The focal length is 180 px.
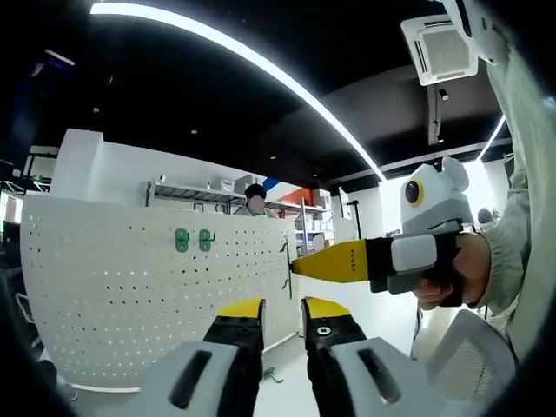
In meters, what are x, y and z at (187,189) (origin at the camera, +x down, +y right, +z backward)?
(-0.312, -1.285, -2.273)

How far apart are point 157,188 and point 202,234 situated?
224.7cm

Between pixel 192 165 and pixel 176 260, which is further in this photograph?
pixel 192 165

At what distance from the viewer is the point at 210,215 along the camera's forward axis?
1.183 ft

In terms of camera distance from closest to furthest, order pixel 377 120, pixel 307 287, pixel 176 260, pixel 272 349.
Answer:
pixel 176 260 < pixel 272 349 < pixel 307 287 < pixel 377 120

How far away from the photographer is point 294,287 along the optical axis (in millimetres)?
525

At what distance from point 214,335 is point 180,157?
3.24 meters

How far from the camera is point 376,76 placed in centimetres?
172.7

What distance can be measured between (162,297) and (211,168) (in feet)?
10.44

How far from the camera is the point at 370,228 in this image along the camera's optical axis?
198.71 inches

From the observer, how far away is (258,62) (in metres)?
1.22

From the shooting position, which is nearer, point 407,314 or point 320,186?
point 407,314

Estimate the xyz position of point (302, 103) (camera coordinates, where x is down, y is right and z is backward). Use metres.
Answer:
(-1.577, 0.311, -2.325)

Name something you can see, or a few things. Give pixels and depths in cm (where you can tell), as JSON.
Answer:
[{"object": "person", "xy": [254, 198], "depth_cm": 183.7}, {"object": "white perforated mounting plate", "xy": [130, 295]}]

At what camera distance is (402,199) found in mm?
164

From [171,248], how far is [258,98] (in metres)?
2.45

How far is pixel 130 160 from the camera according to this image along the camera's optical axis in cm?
200.3

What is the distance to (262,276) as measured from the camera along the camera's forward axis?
44.0 cm
